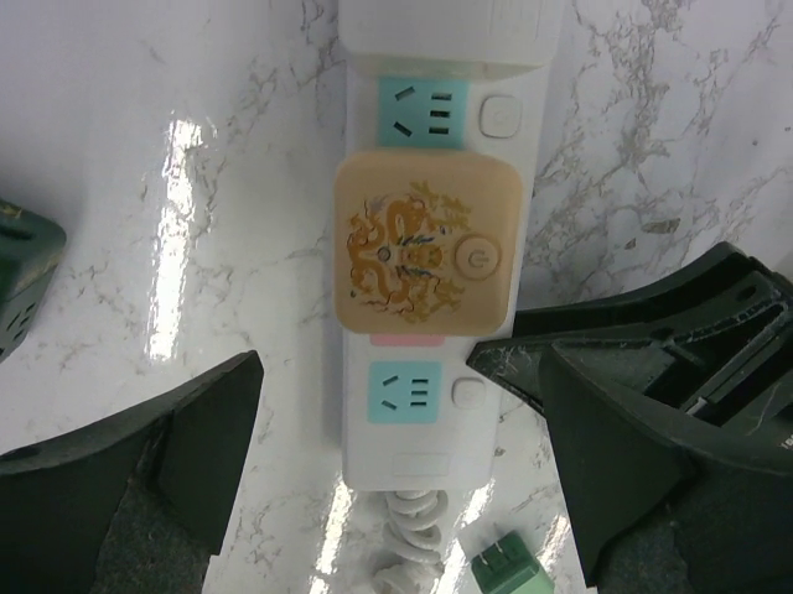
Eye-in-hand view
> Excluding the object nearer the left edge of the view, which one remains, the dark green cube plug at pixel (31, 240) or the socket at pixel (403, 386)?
the socket
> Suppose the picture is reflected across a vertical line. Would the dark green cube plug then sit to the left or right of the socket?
right
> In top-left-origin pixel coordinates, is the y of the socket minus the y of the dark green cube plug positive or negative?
positive
